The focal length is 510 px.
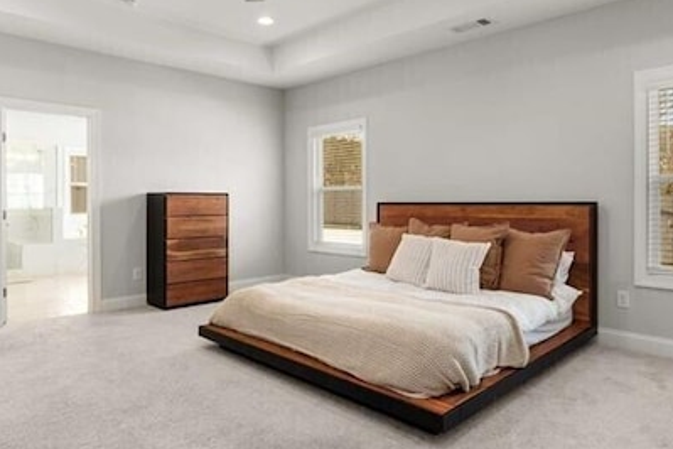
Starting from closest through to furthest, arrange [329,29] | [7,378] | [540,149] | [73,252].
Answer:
1. [7,378]
2. [540,149]
3. [329,29]
4. [73,252]

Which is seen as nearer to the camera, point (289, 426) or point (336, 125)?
point (289, 426)

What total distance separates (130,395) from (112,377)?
1.29ft

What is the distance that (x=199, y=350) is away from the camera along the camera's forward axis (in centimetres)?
384

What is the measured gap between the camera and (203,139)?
19.2 feet

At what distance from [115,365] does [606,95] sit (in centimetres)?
411

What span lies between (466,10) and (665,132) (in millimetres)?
1711

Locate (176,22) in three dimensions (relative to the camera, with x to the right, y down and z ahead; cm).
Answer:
(-160, -202, 495)

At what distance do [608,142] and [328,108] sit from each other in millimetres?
3185

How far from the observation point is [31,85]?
15.0ft

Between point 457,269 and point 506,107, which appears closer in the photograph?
point 457,269

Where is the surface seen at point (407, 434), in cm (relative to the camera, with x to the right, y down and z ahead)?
(34, 101, 250)

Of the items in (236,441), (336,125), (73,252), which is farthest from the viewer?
(73,252)

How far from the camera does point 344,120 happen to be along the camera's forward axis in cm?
586

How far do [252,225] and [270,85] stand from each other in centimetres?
181

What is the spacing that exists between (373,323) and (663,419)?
155 centimetres

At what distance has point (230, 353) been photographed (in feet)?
12.3

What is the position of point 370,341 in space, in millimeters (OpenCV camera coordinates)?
(185, 640, 2824)

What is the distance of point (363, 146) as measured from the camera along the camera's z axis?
18.7ft

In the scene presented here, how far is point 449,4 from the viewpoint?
157 inches

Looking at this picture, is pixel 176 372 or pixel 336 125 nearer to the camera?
pixel 176 372

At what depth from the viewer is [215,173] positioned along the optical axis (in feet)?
19.7

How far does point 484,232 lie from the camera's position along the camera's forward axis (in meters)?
4.10
